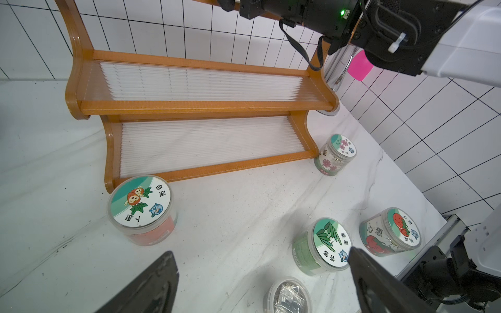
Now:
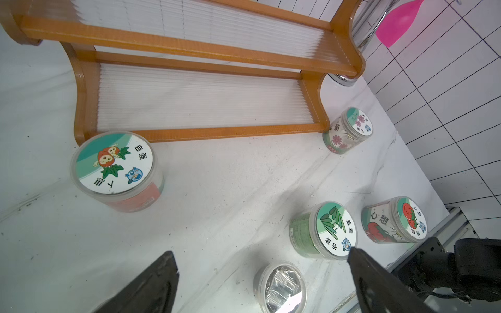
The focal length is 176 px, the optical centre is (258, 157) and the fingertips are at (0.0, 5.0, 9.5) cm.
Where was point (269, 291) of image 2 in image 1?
[277, 306]
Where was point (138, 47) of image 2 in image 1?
[160, 111]
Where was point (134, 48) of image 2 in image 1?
[156, 112]
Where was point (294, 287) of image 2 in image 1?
[300, 301]
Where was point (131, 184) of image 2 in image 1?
[154, 217]
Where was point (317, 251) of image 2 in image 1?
[318, 265]
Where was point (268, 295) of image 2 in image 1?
[277, 311]
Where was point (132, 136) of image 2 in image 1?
[153, 178]
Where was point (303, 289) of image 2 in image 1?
[309, 303]
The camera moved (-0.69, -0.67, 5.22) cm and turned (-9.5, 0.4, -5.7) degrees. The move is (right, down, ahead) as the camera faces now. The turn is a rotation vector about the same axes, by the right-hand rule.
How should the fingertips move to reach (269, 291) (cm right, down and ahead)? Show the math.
In image 1: (277, 306)
Lens distortion: small
With the camera's turn undone = (277, 306) rotated by (9.5, -0.4, 5.7) degrees = (262, 263)
Disparity in y = 263 - 291 = -28 px
Pixels from centre = 263 - 157 = 106 px
Depth = (focal length * move down - pixels from centre * move ahead) / disparity = (176 * (-0.67) - 106 * 5.22) / (-28) = (-117.92 - 553.32) / (-28) = -671.24 / (-28) = 24.0 cm
Right of the camera: about 1.4 cm
Down from the camera: about 17.1 cm
From the fingertips = (right, down, depth) - fingertips = (1.4, 17.1, 24.0) - (0.0, 5.0, 9.5) = (1.4, 12.1, 14.5) cm
Between the fingers? no
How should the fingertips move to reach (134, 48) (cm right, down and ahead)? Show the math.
In image 1: (156, 112)
Lens distortion: small
With the camera's turn undone = (156, 112) rotated by (9.5, -0.4, 5.7) degrees = (155, 68)
Disparity in x = 155 - 134 = 21 px
Pixels from centre = 155 - 258 = -103 px
Depth = (focal length * move right - pixels from centre * move ahead) / disparity = (176 * (-0.69) - (-103) * 5.22) / 21 = (-121.44 - (-537.66)) / 21 = 416.22 / 21 = 19.8 cm
Right of the camera: about -14.1 cm
Down from the camera: about -11.5 cm
From the fingertips = (right, down, depth) - fingertips = (-14.1, -11.5, 19.8) - (0.0, 5.0, 9.5) = (-14.1, -16.5, 10.3) cm
Between the fingers? no
